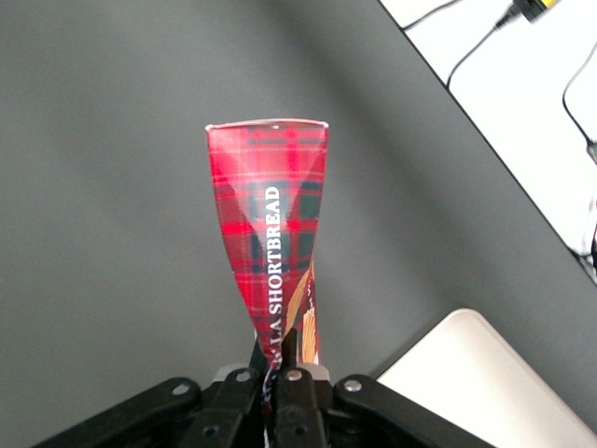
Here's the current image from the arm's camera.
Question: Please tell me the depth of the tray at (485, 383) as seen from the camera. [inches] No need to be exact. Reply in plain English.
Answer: Seen from the camera, the tray at (485, 383) lies at a depth of 22 inches.

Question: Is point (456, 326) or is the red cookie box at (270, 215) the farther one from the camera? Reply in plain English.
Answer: Of the pair point (456, 326) and the red cookie box at (270, 215), the one farther out is point (456, 326).

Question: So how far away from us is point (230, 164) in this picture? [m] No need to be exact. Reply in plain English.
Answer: The estimated depth of point (230, 164) from the camera is 0.12 meters.

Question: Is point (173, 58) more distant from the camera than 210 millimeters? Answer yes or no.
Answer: Yes.

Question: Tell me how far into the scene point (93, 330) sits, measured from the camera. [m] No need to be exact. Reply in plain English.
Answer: The distance from the camera to point (93, 330) is 0.56 meters.

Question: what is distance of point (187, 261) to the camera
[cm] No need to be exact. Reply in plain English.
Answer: From the viewpoint of this photo, point (187, 261) is 55 centimeters away.

